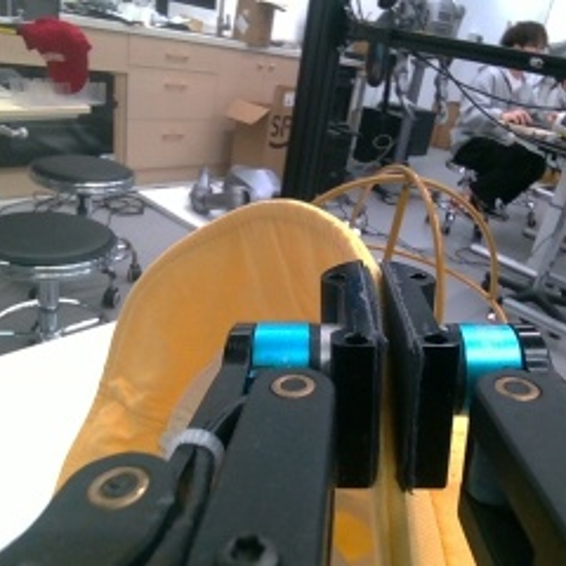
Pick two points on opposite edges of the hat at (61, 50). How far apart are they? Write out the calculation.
True size: about 13.4 cm
Endpoints: (46, 61), (83, 35)
Size in the image = sqrt((83 - 46)^2 + (61 - 35)^2) = 45 px
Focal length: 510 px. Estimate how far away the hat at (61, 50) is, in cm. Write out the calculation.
Depth = focal length * true size / size in the image = 510 * 13.4 / 45 = 151.9 cm
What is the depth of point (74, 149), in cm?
267.8
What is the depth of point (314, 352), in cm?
8.2
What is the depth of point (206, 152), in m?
3.277
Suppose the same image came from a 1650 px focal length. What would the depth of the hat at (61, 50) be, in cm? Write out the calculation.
Depth = focal length * true size / size in the image = 1650 * 13.4 / 45 = 491.3 cm
